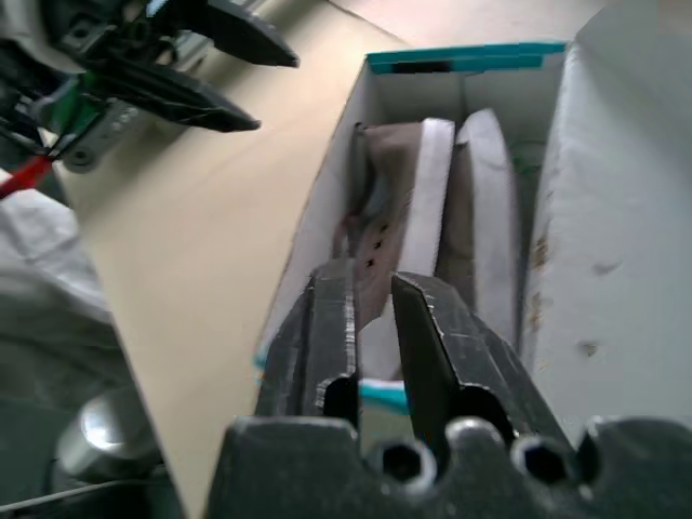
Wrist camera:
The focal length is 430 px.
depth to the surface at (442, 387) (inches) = 3
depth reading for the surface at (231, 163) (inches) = 13
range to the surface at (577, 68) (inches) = 7
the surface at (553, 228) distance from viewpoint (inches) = 7
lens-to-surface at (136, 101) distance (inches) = 8
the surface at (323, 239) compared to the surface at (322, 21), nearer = surface at (323, 239)
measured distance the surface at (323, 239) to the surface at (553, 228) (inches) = 5
